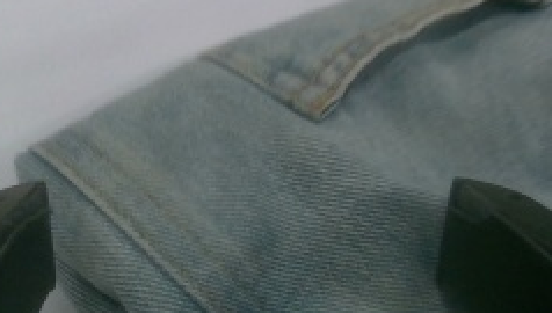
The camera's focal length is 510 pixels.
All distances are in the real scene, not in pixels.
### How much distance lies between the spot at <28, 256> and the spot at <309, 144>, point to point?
approximately 5.7 cm

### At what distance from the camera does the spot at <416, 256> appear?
approximately 9.7 cm

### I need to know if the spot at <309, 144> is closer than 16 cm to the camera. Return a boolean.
true

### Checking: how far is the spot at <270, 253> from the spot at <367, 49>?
approximately 6.2 cm

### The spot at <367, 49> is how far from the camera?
approximately 12.8 cm

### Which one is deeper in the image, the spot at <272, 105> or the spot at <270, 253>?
the spot at <272, 105>

